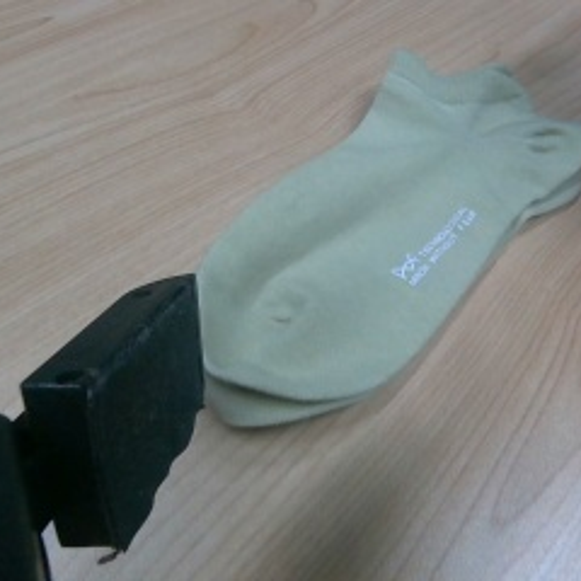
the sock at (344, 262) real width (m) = 0.076
